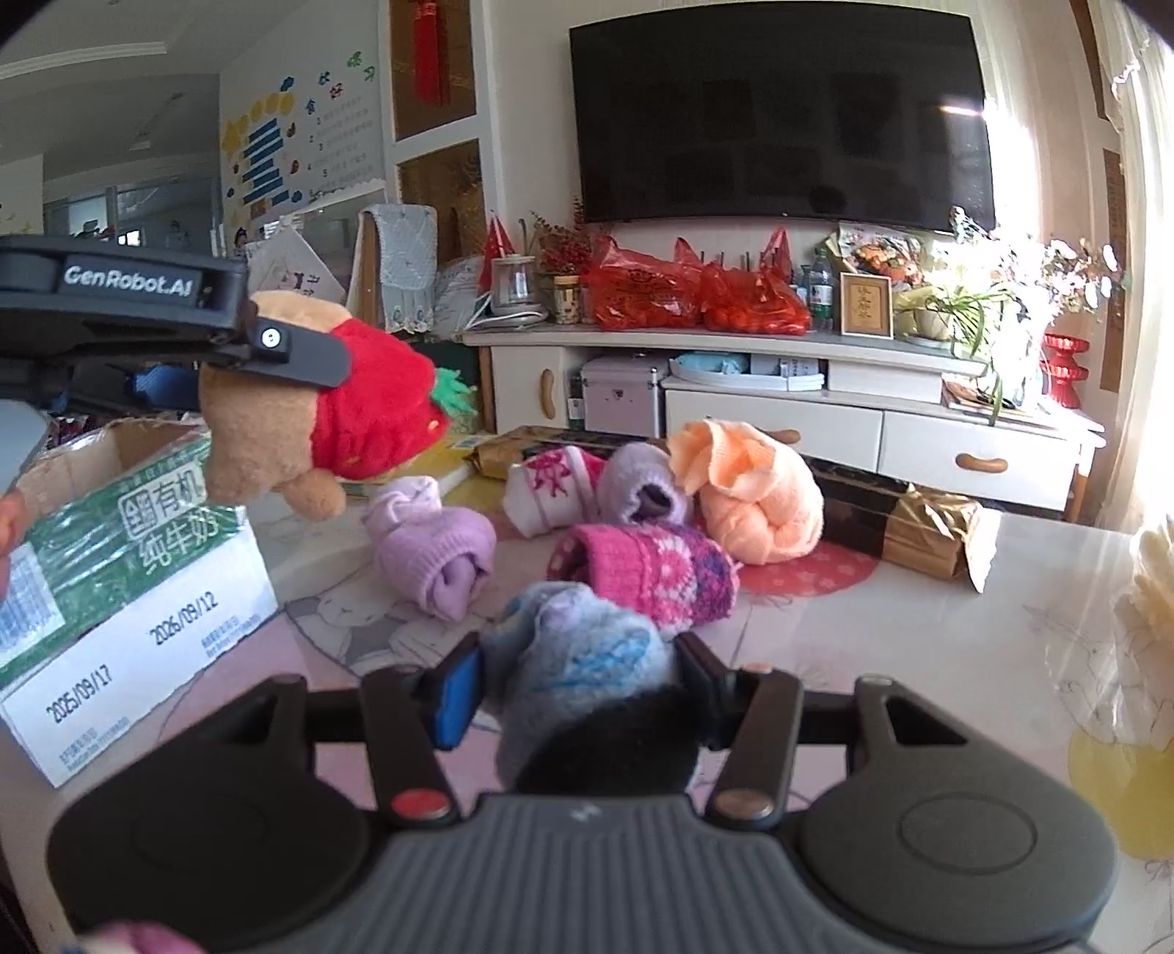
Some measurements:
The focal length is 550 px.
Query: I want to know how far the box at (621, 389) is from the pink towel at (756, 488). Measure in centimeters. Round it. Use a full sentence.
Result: Between the box at (621, 389) and the pink towel at (756, 488), the distance is 114 cm.
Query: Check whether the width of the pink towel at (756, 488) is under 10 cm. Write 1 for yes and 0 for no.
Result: 1
